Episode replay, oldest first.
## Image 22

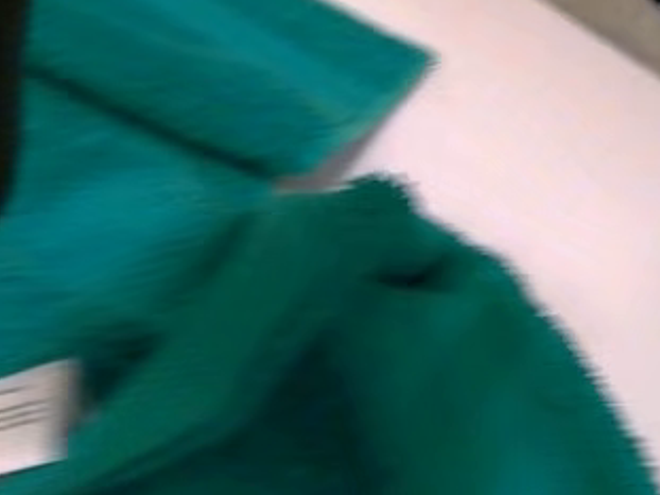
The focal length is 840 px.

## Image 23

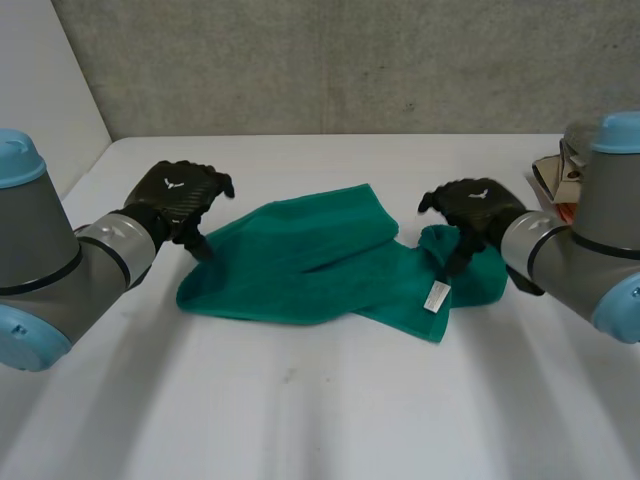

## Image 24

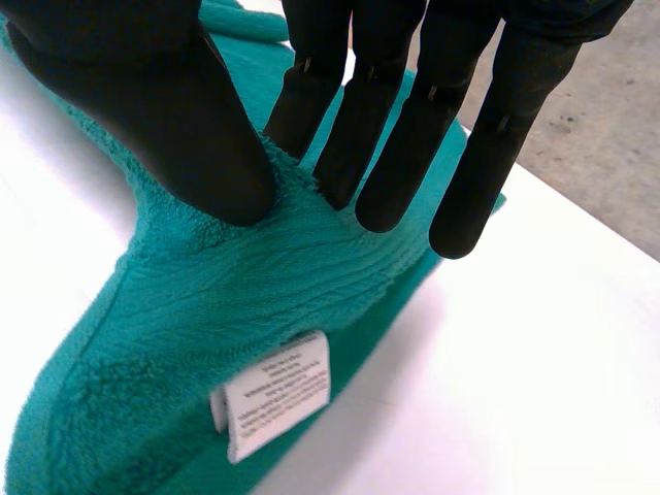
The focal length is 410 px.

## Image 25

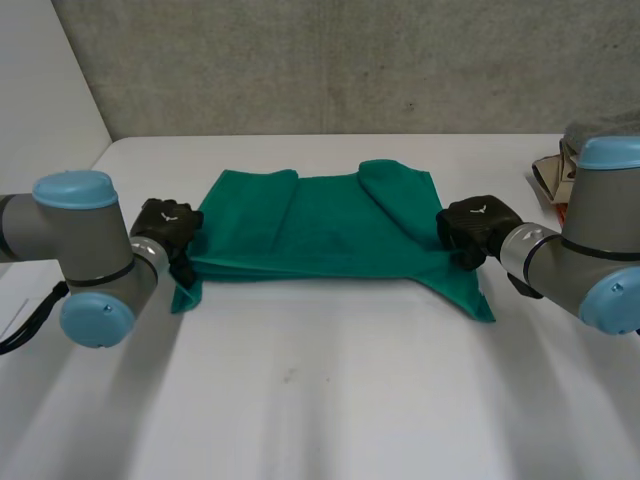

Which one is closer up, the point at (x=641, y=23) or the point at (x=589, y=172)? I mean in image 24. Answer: point at (x=641, y=23)
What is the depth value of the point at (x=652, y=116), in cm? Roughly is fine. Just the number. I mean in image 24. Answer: 45
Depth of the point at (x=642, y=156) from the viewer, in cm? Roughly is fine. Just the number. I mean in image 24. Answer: 47
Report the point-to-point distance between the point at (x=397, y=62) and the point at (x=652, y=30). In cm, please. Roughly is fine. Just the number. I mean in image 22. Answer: 25
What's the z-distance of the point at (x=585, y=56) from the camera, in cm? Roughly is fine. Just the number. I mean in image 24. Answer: 47
